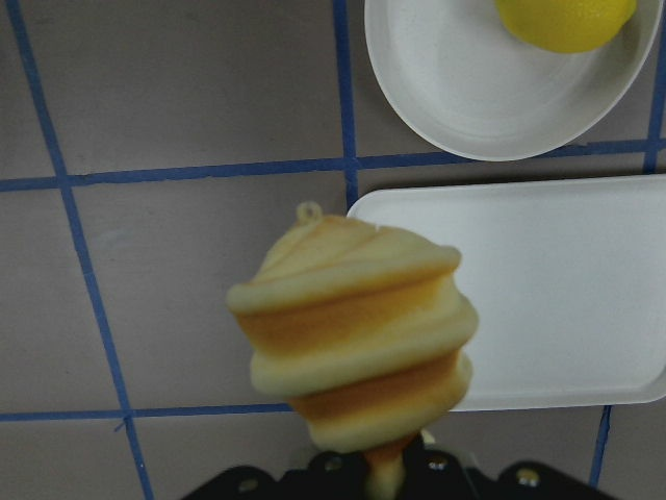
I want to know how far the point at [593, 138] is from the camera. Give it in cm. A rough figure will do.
The point at [593, 138] sits about 38 centimeters away.
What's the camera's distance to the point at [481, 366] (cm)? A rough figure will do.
Close to 46 centimeters.
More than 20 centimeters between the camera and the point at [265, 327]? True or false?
false
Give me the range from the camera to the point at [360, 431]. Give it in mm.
It's 112 millimeters away.
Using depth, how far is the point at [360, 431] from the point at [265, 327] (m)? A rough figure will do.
Approximately 0.03 meters.
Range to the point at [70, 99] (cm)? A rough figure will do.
Maybe 37 centimeters.
